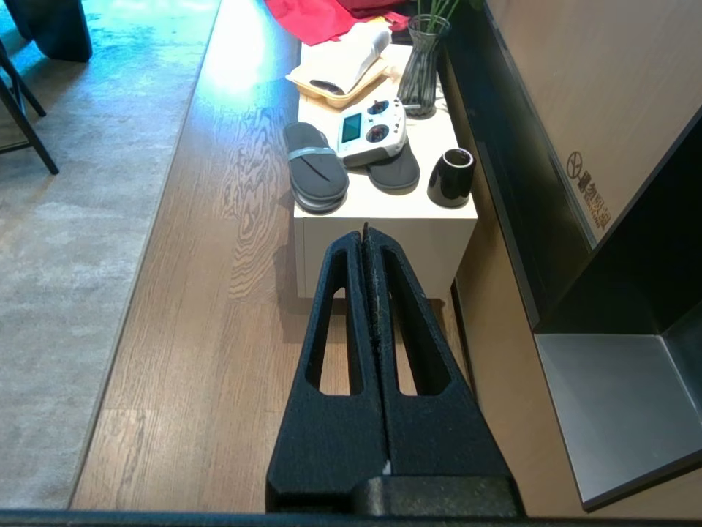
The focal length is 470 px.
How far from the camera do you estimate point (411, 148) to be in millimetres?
1060

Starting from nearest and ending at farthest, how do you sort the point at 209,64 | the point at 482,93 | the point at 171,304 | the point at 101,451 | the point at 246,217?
the point at 101,451 < the point at 482,93 < the point at 171,304 < the point at 246,217 < the point at 209,64

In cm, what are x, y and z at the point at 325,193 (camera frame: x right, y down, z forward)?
(-5.4, -14.3, 95.5)

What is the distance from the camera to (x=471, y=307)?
1.188 meters

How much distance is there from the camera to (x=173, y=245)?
1403mm

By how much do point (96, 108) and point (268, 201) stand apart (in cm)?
88.1

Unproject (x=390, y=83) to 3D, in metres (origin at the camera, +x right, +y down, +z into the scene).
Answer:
(0.102, -0.484, 1.267)

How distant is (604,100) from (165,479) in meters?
1.095

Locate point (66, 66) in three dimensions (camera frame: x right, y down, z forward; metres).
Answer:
(-1.250, -0.864, 1.972)

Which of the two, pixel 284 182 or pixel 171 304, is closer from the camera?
pixel 171 304

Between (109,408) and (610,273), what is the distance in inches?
43.08

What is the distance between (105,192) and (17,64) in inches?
40.57

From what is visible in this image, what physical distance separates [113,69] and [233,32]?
585 millimetres

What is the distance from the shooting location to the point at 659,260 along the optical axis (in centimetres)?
71.8

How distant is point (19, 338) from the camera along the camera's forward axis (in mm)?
1180

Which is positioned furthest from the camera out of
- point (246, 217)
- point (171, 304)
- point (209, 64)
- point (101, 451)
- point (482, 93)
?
point (209, 64)

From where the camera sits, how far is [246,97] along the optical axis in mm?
1897

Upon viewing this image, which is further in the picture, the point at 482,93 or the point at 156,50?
the point at 156,50

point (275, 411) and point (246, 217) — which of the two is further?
point (246, 217)

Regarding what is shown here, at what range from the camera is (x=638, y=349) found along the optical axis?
86.1 cm

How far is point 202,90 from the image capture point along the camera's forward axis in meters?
1.908

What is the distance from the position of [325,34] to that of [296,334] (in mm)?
902

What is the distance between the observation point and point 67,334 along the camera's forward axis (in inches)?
47.05
